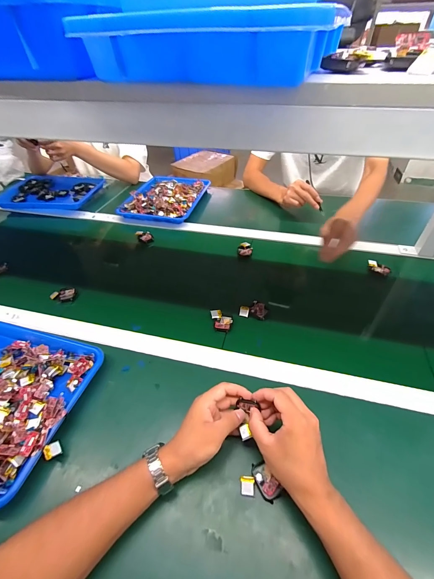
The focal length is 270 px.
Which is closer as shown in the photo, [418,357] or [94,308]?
[418,357]

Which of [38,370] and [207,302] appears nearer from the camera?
[38,370]

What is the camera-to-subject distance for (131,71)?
0.243 meters

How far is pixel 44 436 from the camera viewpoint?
15.40 inches

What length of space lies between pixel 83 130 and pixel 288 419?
1.345ft

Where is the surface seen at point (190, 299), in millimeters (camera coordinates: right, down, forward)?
(-130, 48, 1337)

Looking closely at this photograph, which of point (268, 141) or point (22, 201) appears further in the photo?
point (22, 201)

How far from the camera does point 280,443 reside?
1.067 ft

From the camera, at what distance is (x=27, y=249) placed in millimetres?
1475

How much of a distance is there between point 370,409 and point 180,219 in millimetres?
671

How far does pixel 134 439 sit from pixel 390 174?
2.830 metres

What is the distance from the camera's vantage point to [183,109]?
264 millimetres

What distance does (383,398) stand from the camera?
0.451m

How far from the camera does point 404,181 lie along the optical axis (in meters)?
2.259

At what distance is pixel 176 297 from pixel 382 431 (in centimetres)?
102.6

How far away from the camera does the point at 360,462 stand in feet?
1.311

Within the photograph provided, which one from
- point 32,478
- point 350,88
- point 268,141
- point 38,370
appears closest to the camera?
point 350,88

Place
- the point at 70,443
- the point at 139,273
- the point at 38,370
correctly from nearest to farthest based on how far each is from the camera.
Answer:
the point at 70,443 → the point at 38,370 → the point at 139,273

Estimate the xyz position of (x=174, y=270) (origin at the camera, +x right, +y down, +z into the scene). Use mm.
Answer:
(-203, -92, 1290)

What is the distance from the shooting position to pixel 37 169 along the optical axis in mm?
1079

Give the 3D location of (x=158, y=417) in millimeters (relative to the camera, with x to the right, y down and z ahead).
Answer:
(-97, 212, 451)

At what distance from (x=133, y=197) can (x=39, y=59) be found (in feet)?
2.207

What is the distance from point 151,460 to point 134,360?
195mm
